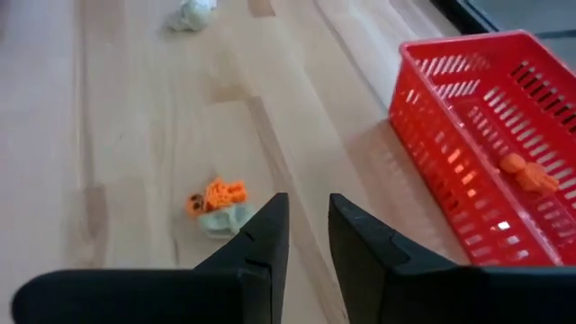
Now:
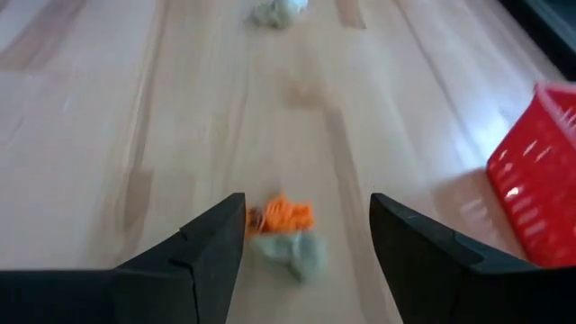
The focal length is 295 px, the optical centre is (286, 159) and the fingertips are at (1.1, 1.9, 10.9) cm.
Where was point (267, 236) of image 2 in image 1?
[209, 214]
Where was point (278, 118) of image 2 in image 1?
[206, 114]
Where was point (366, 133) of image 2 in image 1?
[286, 111]
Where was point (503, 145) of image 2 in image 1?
[394, 96]
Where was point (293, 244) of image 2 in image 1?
[230, 215]
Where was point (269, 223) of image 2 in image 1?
[210, 203]
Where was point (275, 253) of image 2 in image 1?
[217, 225]
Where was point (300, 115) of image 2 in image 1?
[225, 107]
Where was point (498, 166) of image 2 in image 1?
[395, 114]
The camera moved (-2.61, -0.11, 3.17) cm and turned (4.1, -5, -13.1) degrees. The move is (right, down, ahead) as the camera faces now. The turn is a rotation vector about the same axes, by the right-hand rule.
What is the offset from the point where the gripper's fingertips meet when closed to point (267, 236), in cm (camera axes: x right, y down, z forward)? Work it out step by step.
In image 1: (209, 214)
Lens distortion: small
With the camera's turn undone = (209, 214) rotated by (-4.1, 5, 13.1) degrees = (222, 219)
Disparity in x = 222 − 267 = -45 px
Pixels from centre = 222 − 286 = -64 px
Depth = (focal length × move right − pixels from centre × move ahead) / disparity = (295 × (-2.61) − (-64) × 3.17) / (-45) = (-769.95 − (-202.88)) / (-45) = -567.07 / (-45) = 12.6 cm
Right of the camera = (x − centre x) × depth / focal length = (267 − 286) × 12.6 / 295 = -0.8 cm
Down from the camera = (y − centre y) × depth / focal length = (236 − 159) × 12.6 / 295 = 3.3 cm
From the fingertips = (right, down, depth) − fingertips = (-0.8, 3.3, 12.6) − (1.1, 1.9, 10.9) = (-1.9, 1.4, 1.7) cm
Between the fingers? no
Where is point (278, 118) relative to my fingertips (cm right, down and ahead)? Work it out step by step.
In image 1: (206, 114)
Lens distortion: small
With the camera's turn undone = (206, 114) rotated by (-4.1, 5, 13.1) degrees = (243, 122)
Disparity in x = 243 − 278 = -35 px
Pixels from centre = 243 − 286 = -43 px
Depth = (focal length × move right − pixels from centre × move ahead) / disparity = (295 × (-2.61) − (-43) × 3.17) / (-35) = (-769.95 − (-136.31)) / (-35) = -633.64 / (-35) = 18.1 cm
Right of the camera = (x − centre x) × depth / focal length = (278 − 286) × 18.1 / 295 = -0.5 cm
Down from the camera = (y − centre y) × depth / focal length = (118 − 159) × 18.1 / 295 = -2.5 cm
From the fingertips = (right, down, depth) − fingertips = (-0.5, -2.5, 18.1) − (1.1, 1.9, 10.9) = (-1.6, -4.4, 7.2) cm
Between the fingers? no
